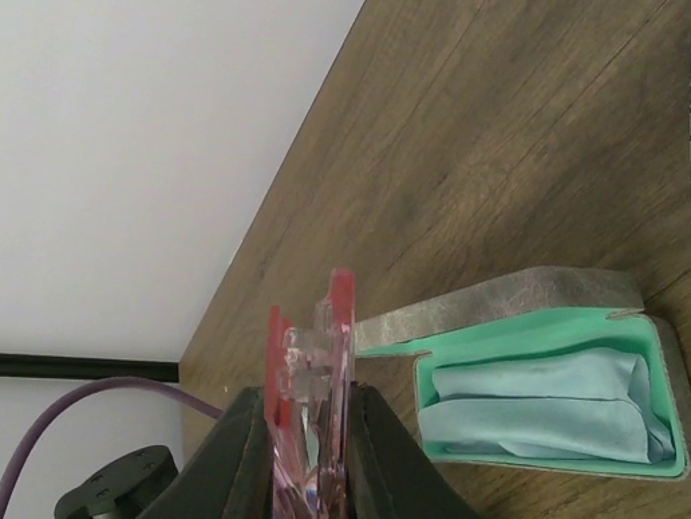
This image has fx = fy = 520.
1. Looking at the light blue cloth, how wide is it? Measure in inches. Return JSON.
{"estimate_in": 2}
